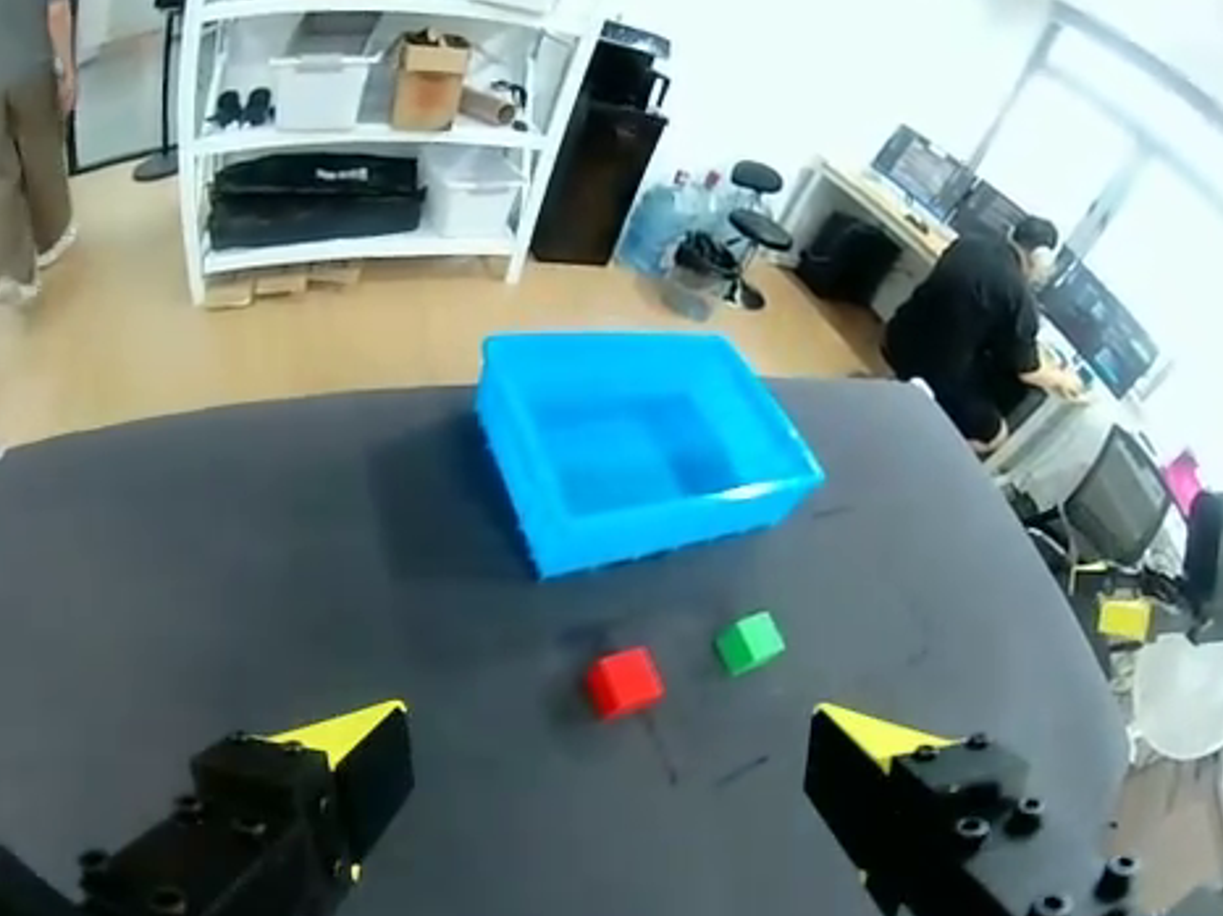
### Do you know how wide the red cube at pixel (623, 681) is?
Maybe 41 mm.

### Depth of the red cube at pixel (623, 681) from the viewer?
Estimated at 300 mm.

